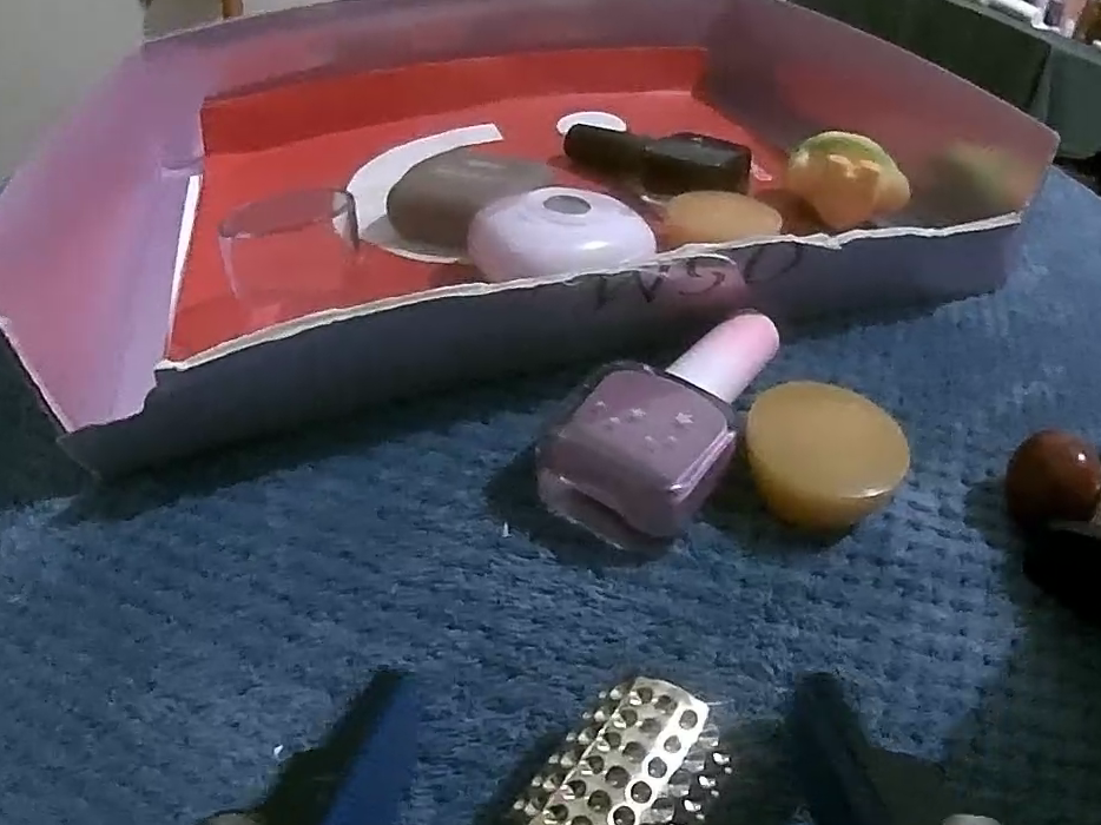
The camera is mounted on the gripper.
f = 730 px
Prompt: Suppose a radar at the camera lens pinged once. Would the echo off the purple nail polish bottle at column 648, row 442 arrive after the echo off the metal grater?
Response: yes

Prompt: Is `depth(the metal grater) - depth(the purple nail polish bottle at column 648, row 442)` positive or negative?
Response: negative

